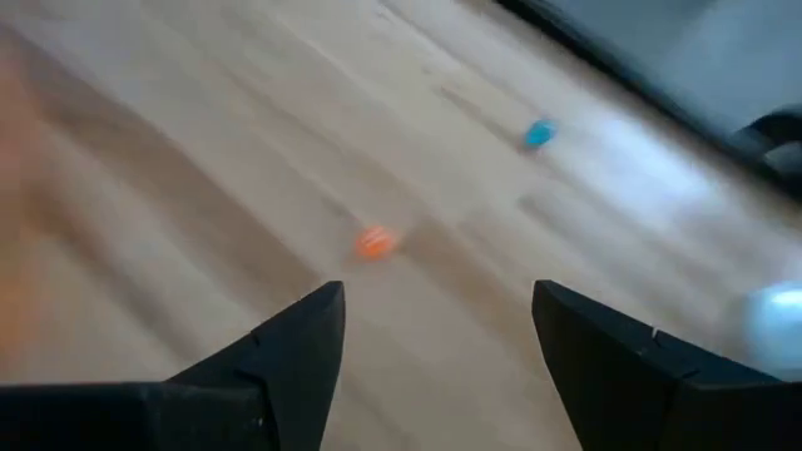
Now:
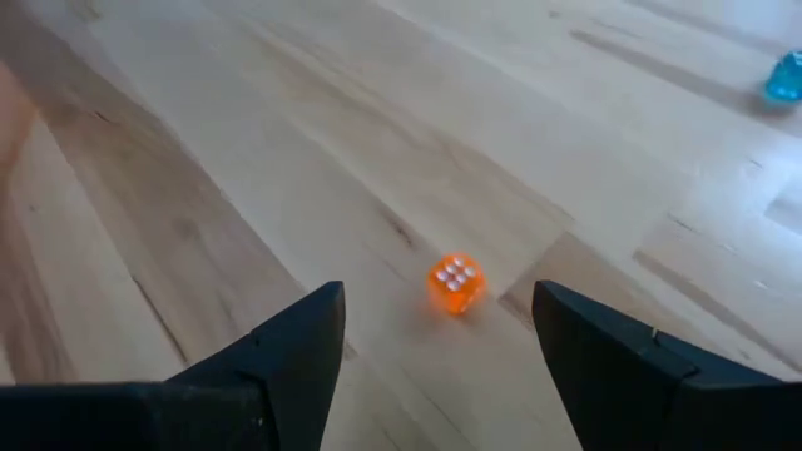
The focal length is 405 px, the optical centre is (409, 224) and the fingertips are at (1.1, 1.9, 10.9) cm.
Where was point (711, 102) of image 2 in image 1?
[502, 142]
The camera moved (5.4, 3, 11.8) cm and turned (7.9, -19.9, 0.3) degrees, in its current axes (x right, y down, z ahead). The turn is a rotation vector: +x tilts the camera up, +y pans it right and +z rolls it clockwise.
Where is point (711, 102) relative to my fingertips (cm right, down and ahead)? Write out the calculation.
In image 1: (502, 142)
Lens distortion: small
Without the rotation = (502, 142) rotated by (-7.9, 19.9, -0.3) degrees = (666, 190)
Disparity in y = 190 - 102 = 88 px
Pixels from centre = 190 - 224 = -34 px
Depth = (focal length * move down - pixels from centre * move ahead) / disparity = (405 * 3 - (-34) * 11.8) / 88 = (1215 - (-401.2)) / 88 = 1616.2 / 88 = 18.4 cm
Right of the camera ~ 13.9 cm
Down from the camera ~ -5.6 cm
From the fingertips = (right, down, depth) - fingertips = (13.9, -5.6, 18.4) - (1.1, 1.9, 10.9) = (12.8, -7.5, 7.5) cm
If I closed now, would that point be between the fingertips? no
